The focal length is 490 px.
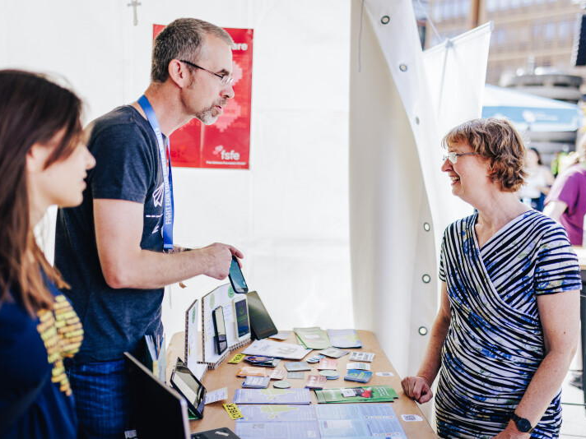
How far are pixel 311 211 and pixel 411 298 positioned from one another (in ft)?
2.03

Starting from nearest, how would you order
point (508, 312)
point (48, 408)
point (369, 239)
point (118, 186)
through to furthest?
point (48, 408)
point (118, 186)
point (508, 312)
point (369, 239)

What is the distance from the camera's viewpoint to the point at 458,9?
5488 centimetres

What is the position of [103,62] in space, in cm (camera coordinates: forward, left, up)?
(213, 83, 69)

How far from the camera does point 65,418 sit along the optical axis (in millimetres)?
815

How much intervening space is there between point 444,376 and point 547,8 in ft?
201

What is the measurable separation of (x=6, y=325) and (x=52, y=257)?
1.73 meters

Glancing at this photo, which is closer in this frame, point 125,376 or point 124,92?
point 125,376

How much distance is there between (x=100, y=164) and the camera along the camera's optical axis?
1135 mm

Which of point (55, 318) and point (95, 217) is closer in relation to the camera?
point (55, 318)

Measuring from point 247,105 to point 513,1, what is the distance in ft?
201

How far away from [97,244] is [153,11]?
55.2 inches

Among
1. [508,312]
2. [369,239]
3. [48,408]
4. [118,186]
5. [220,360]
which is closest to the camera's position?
[48,408]

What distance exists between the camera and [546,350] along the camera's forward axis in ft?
4.37

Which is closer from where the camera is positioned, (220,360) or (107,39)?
(220,360)

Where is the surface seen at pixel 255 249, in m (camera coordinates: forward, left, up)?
(2.32, 0.18, -0.14)

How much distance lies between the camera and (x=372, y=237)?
208 centimetres

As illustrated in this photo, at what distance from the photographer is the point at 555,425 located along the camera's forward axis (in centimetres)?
136

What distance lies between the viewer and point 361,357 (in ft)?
5.77

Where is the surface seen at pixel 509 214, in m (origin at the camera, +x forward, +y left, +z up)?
(1.44, -0.65, 0.02)

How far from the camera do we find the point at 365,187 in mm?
2076

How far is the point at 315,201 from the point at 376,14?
856 mm

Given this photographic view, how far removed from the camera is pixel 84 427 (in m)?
1.22
